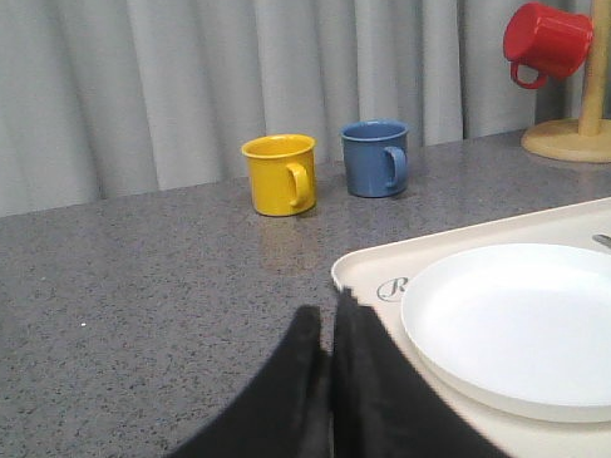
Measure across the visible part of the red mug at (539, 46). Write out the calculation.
Actual size: about 9.4 cm
Endpoints: (504, 37), (584, 59)
Size in pixels = sqrt((584 - 504)^2 + (59 - 37)^2) = 83 px
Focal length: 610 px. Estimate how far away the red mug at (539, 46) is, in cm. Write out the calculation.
Distance = focal length * actual size / size in pixels = 610 * 9.4 / 83 = 69.1 cm
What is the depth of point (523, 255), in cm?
47.7
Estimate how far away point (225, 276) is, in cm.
52.2
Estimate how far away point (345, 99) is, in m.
0.79
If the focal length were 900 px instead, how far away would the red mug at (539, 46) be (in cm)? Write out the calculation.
Distance = focal length * actual size / size in pixels = 900 * 9.4 / 83 = 101.9 cm
